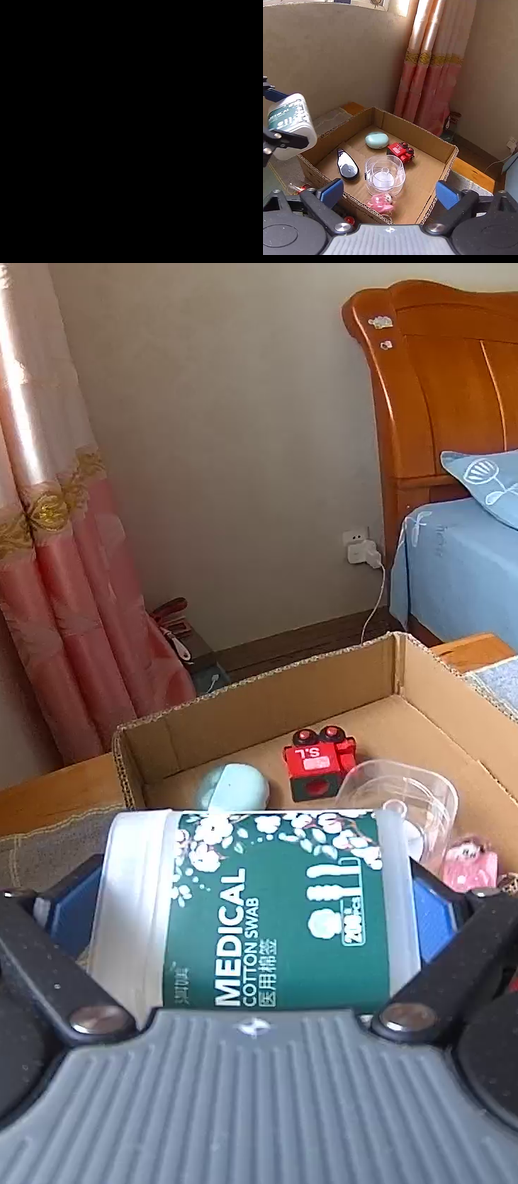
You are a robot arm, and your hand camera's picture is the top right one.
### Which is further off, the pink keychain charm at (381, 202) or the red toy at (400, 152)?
The red toy is the more distant one.

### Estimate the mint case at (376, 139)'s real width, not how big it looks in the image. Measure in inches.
2.3 inches or so.

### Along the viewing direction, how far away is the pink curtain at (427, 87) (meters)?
0.731 meters, roughly.

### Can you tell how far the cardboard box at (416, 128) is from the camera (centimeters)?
The camera is 39.3 centimeters from the cardboard box at (416, 128).

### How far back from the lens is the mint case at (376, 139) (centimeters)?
It's about 38.4 centimeters away.

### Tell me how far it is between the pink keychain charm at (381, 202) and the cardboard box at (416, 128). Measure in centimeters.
Around 20.5 centimeters.

